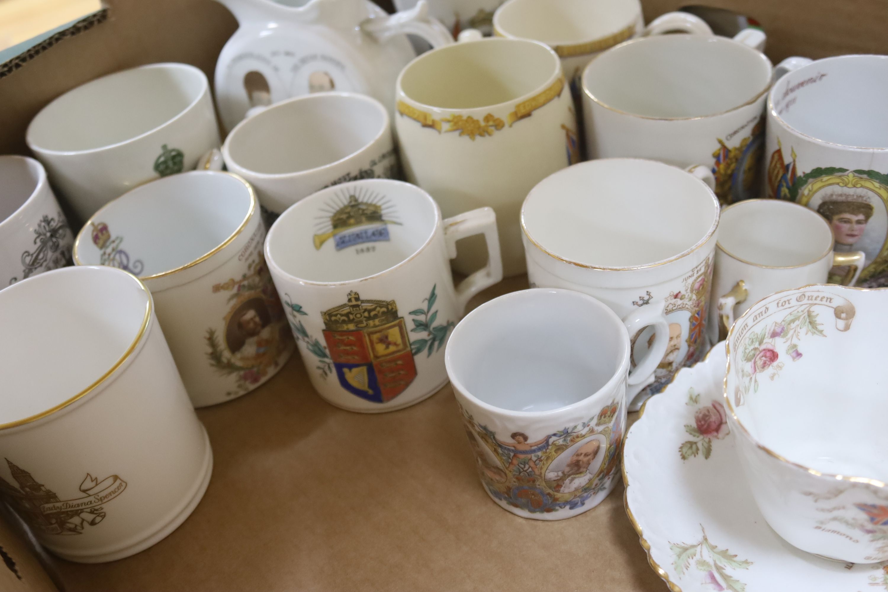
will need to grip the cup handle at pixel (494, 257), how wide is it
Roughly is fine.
I'd estimate 2cm.
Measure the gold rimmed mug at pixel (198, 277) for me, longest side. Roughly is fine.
Around 10cm, longest side.
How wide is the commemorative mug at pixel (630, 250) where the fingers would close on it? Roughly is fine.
Something like 8cm.
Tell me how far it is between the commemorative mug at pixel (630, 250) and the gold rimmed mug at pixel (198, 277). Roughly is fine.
Best guess: 18cm.
